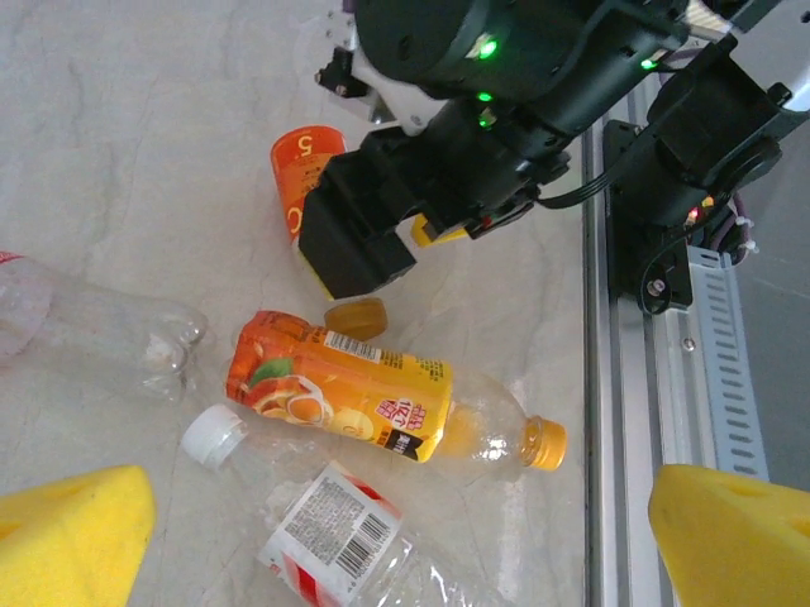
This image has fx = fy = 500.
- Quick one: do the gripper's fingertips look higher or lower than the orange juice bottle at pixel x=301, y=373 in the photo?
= lower
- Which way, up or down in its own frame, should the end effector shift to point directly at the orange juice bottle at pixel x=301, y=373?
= down
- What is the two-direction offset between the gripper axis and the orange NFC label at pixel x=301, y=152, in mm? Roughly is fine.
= left: 66, up: 18
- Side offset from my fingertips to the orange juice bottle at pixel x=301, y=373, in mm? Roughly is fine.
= left: 53
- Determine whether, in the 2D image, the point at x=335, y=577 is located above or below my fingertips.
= below
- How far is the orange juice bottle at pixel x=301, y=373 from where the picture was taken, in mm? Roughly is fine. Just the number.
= 273
